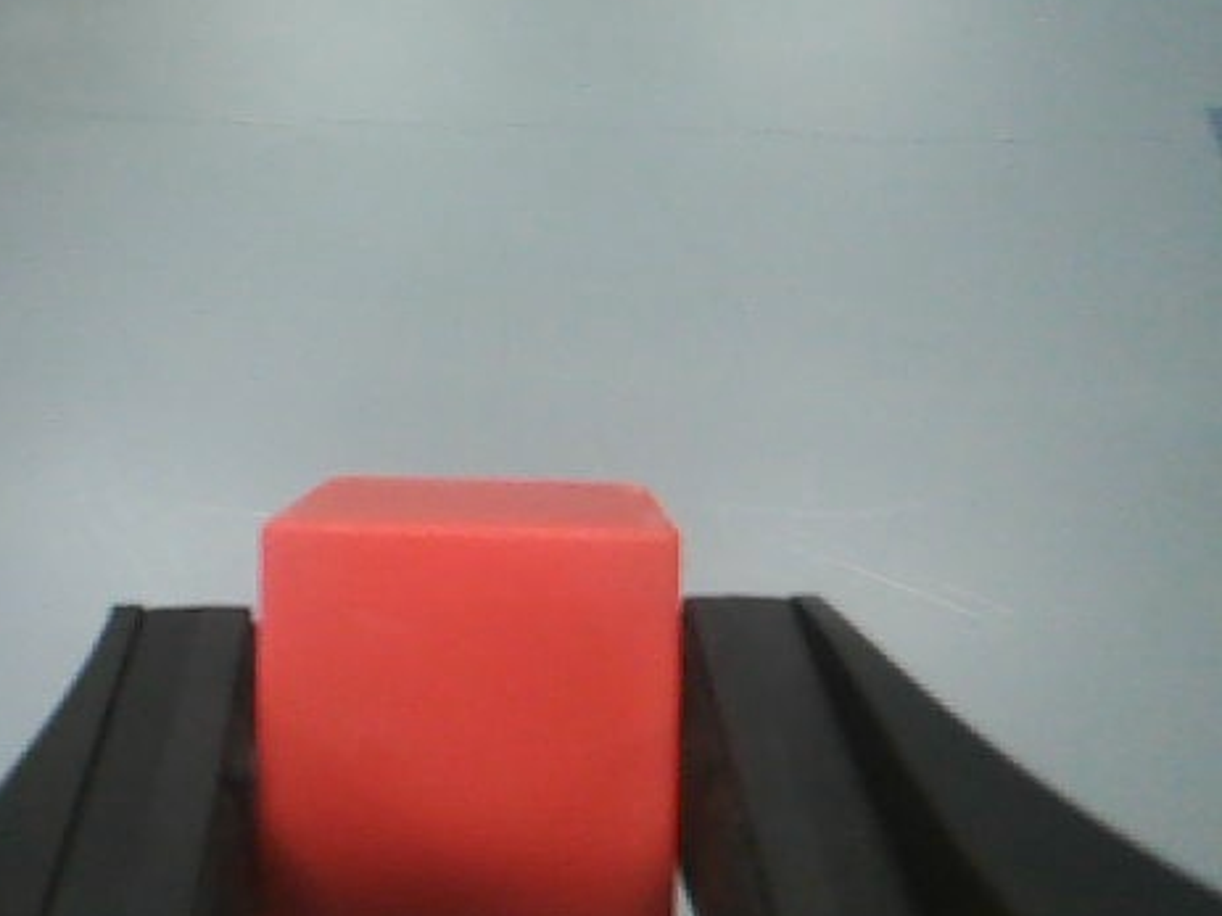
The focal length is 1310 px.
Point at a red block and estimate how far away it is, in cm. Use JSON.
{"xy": [468, 708], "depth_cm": 10.1}
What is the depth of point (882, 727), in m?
0.090
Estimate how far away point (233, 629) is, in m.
0.106
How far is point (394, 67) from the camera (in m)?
1.813
